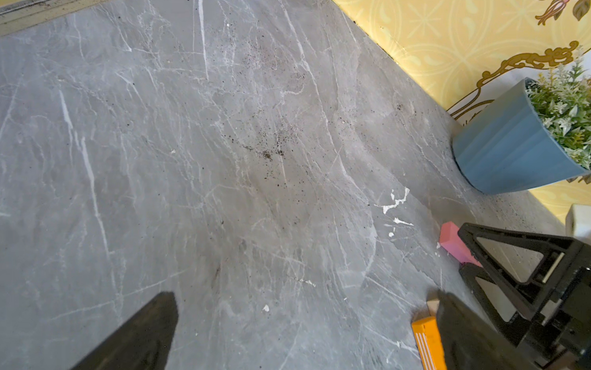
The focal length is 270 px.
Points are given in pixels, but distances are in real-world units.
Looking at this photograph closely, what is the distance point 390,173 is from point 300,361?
218 mm

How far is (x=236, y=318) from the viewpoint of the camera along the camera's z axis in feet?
0.673

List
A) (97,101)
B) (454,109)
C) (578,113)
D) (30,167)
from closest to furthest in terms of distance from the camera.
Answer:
(30,167)
(97,101)
(578,113)
(454,109)

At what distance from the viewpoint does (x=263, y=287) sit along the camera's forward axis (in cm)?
22.1

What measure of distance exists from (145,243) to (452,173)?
0.403 m

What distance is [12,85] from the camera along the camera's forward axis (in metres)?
0.189

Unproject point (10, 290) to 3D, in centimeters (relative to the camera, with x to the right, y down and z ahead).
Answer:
(-15.9, 5.4, 15.9)

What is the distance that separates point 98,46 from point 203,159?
0.129 m

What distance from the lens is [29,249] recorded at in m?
0.168

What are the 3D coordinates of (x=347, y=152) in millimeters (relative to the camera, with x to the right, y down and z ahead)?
(62, -37, 316)

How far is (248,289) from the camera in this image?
0.216m

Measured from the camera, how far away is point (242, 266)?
0.718 ft

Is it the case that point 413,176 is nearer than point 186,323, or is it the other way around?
point 186,323

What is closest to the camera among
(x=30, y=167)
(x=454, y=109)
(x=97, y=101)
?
(x=30, y=167)

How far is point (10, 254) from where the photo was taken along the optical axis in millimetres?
164

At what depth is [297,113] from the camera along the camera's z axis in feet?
0.991

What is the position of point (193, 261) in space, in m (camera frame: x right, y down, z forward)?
(-0.074, 0.051, 0.205)

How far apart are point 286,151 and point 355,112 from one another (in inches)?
5.07

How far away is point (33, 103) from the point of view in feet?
0.629

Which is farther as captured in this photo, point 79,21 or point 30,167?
point 79,21

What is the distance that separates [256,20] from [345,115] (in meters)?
0.161

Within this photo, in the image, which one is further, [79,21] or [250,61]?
[250,61]

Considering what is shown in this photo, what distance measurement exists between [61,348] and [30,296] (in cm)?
3.3
